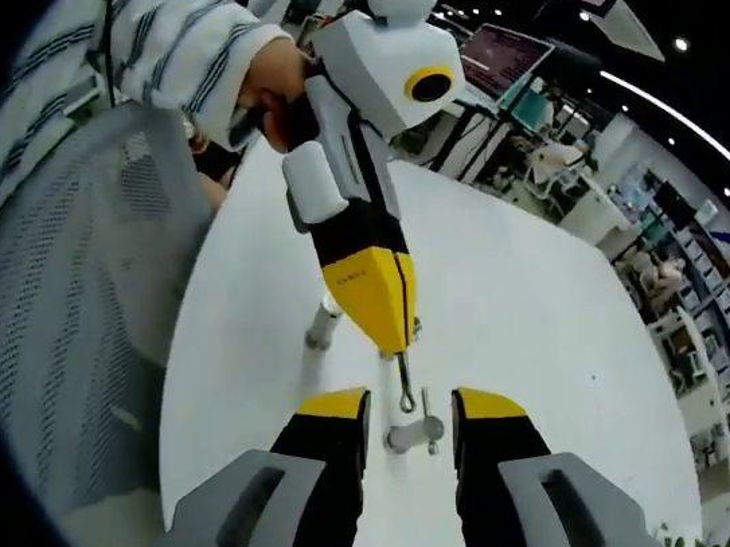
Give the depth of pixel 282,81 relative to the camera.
about 0.124 meters

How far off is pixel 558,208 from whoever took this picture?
about 3.054 meters

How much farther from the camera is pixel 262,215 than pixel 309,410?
about 0.237 meters

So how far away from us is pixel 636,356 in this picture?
about 0.453 meters

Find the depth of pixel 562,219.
about 2.974 meters

